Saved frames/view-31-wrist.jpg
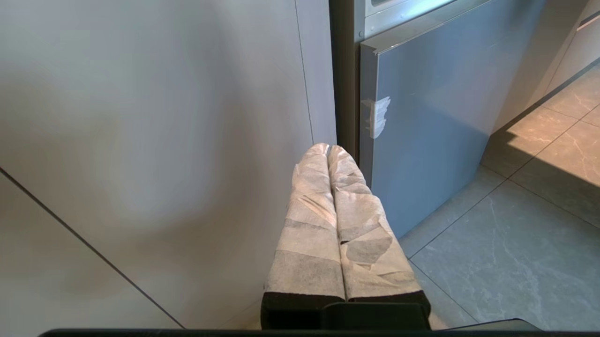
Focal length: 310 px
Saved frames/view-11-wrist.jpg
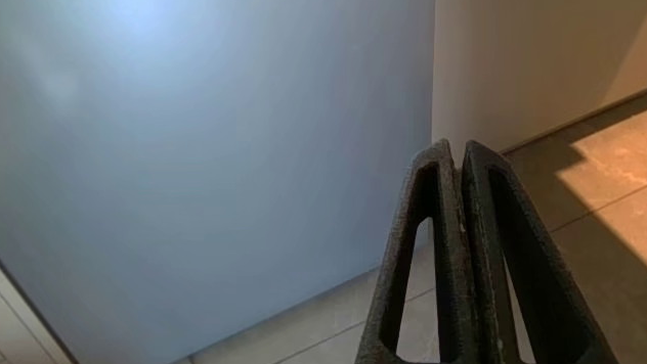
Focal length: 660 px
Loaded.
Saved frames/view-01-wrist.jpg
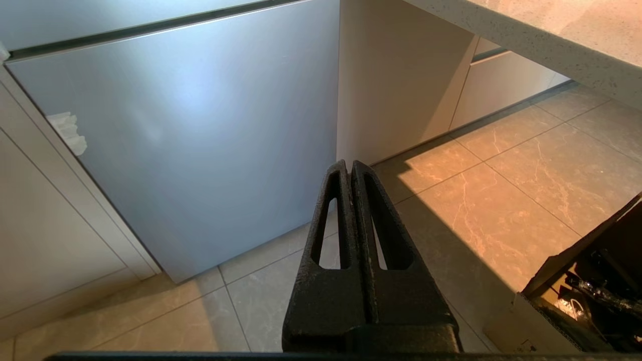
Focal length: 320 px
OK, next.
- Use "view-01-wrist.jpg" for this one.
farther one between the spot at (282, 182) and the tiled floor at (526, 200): the tiled floor at (526, 200)
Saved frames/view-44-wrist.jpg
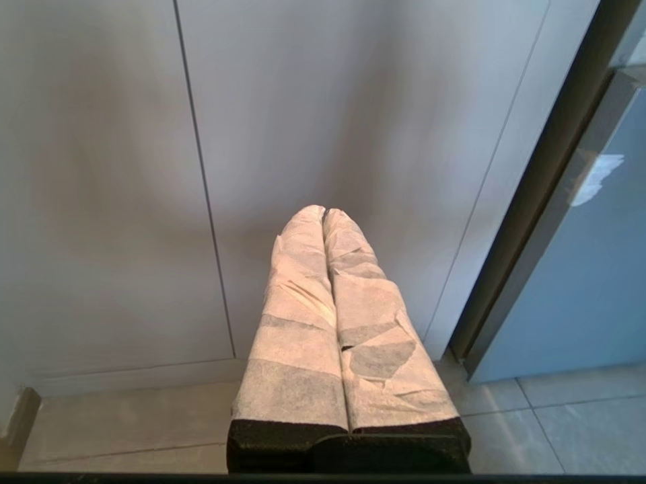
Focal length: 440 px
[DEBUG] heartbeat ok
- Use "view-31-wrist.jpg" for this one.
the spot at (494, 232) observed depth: 110.3 cm
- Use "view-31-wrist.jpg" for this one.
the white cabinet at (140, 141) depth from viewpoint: 45.9 cm
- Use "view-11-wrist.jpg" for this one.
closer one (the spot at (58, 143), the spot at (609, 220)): the spot at (58, 143)
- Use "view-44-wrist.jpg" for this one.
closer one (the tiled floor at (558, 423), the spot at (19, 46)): the spot at (19, 46)
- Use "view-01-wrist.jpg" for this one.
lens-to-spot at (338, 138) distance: 109.1 cm
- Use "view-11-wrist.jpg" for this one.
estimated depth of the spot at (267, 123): 87.1 cm
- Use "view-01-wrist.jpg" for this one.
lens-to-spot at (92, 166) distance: 67.2 cm
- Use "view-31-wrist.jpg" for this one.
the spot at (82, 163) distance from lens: 42.8 cm
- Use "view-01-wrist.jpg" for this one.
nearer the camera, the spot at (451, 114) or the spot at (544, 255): the spot at (544, 255)
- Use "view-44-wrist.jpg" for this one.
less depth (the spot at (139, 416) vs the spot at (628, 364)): the spot at (139, 416)
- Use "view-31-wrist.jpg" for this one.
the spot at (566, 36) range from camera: 119.9 cm
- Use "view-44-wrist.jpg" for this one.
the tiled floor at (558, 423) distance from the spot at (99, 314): 104.6 cm
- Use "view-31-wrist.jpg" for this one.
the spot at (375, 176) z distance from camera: 75.4 cm
